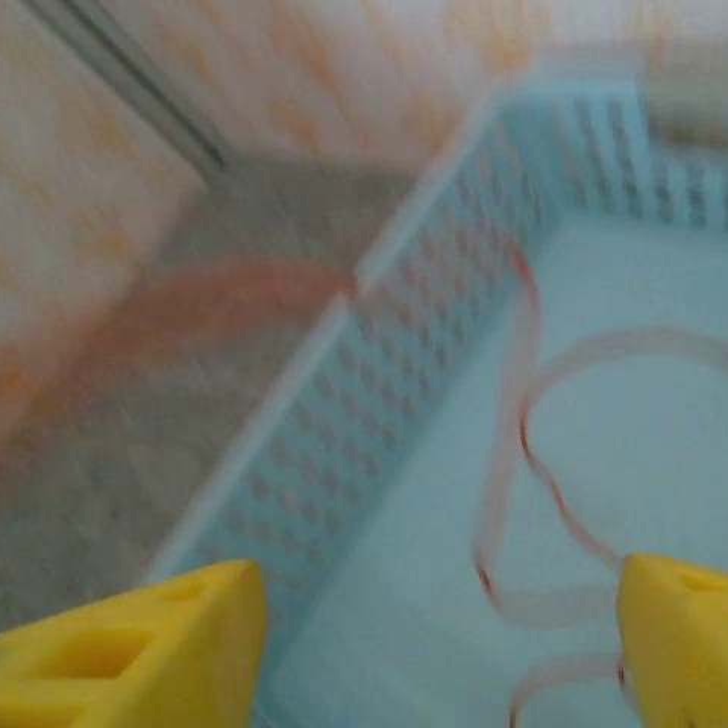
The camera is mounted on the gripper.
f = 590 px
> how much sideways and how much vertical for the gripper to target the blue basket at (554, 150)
right: 53 millimeters, then up: 40 millimeters
